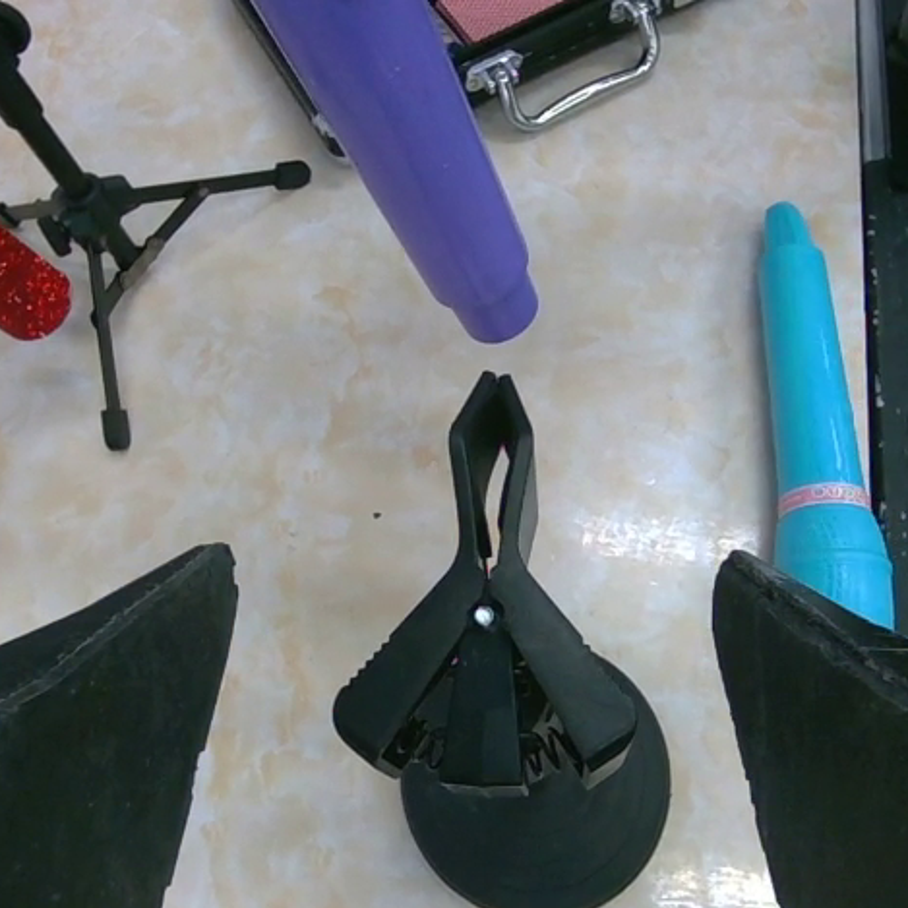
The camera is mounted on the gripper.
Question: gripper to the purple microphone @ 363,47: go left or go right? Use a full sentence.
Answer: The side of the gripper that the purple microphone @ 363,47 is on is the left.

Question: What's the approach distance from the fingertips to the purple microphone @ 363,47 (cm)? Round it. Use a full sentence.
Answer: The gripper's remaining advance to be level with the purple microphone @ 363,47 is 9 centimetres.

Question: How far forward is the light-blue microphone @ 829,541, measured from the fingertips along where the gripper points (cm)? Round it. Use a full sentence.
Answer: Along the gripper's pointing direction, the light-blue microphone @ 829,541 lies ahead of the fingertips by 11 centimetres.

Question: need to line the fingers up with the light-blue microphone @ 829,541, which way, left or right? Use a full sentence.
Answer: To line up with the light-blue microphone @ 829,541, the gripper must shift right.

